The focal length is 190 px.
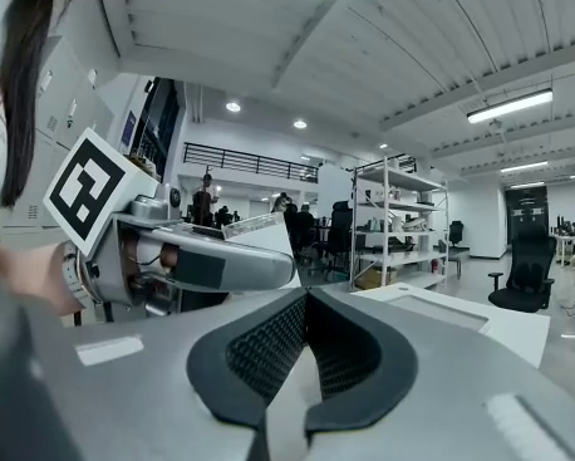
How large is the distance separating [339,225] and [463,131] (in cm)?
230.8

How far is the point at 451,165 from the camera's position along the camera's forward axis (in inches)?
117.72

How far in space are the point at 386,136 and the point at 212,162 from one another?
16.878ft

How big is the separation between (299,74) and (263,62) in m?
0.360

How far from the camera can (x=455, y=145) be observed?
219.5cm

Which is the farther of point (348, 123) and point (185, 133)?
point (185, 133)

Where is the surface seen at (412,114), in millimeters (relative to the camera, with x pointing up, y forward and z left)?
(1270, 1588, -1382)

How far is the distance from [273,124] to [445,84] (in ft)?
16.442

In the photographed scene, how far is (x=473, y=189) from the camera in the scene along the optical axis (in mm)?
3320

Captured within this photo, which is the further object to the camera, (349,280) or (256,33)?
(349,280)

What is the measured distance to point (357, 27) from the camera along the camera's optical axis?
792mm

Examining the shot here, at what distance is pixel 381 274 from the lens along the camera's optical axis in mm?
1621

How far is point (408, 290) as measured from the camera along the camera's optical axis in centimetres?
66.1

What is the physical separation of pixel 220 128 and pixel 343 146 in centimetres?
412.0

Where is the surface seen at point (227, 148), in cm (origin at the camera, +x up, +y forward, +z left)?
(257.4, 570.3, 198.4)

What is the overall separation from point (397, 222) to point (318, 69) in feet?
6.155

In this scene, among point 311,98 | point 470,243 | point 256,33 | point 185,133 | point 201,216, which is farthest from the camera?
point 185,133

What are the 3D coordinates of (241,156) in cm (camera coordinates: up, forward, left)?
(236.7, 584.2, 153.7)

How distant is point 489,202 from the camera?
300.4 cm

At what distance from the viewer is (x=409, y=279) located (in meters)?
2.169

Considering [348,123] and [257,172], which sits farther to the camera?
[257,172]

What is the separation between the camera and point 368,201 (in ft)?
6.252

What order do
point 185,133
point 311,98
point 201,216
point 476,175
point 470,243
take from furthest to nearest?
point 185,133
point 470,243
point 476,175
point 201,216
point 311,98
